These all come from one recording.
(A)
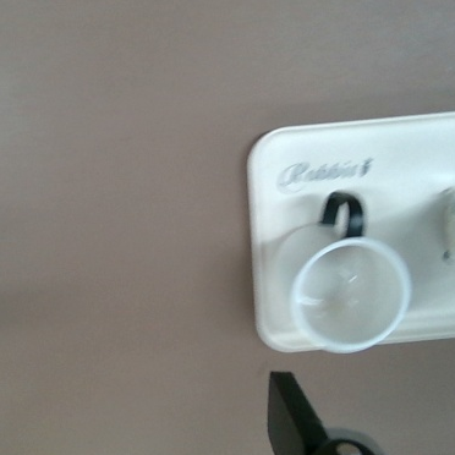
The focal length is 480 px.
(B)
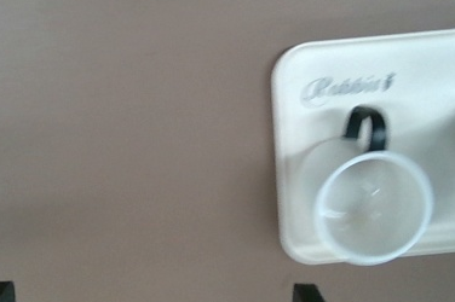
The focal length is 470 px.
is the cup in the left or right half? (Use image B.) right
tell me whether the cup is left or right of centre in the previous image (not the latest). right
